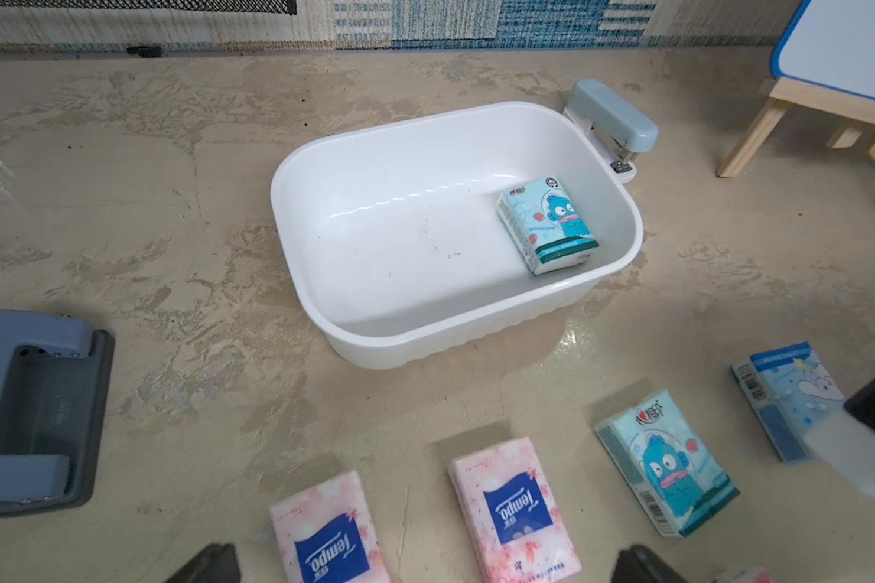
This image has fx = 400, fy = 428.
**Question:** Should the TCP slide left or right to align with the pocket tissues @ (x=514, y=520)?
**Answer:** right

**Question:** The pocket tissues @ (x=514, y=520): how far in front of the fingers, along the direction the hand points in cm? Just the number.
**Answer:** 9.1

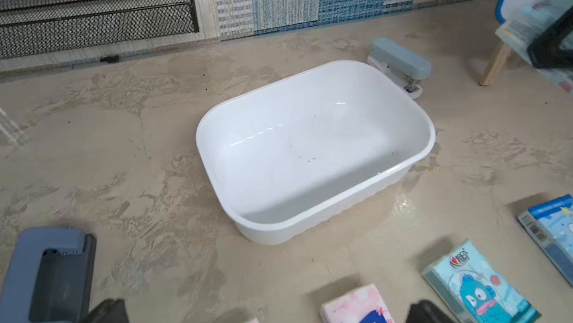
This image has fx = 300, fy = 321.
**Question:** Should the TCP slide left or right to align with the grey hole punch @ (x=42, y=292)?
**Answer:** left

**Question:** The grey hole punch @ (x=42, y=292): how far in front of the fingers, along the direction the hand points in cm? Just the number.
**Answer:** 12.6

